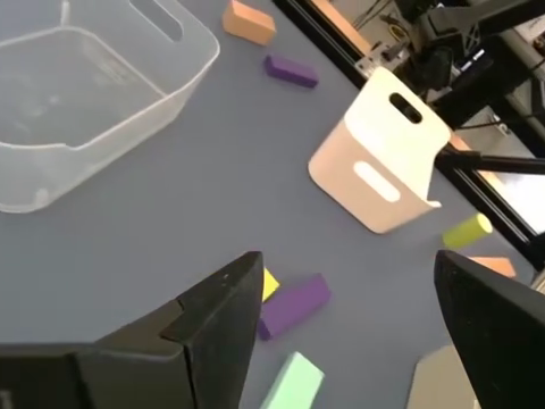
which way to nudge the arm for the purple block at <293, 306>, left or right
left
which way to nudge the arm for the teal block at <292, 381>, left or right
left
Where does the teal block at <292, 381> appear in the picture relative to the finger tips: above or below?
below
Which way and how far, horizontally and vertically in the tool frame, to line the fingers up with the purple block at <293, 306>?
left by 0.028m and down by 0.124m
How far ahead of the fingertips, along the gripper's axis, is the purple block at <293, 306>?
0.161m
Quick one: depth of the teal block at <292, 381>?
0.262m
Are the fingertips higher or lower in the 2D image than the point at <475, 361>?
higher
